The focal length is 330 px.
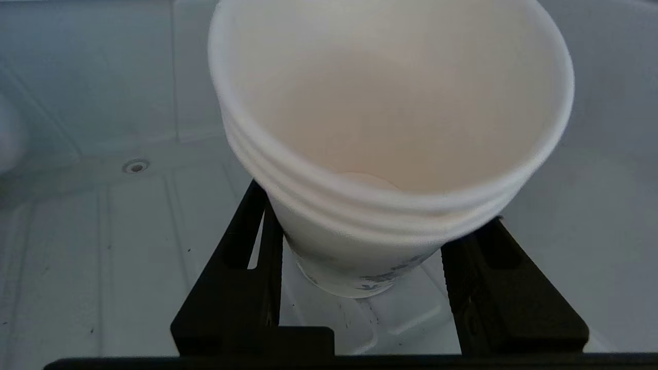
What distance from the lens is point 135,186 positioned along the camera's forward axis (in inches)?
7.22

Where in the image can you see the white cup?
[390,128]
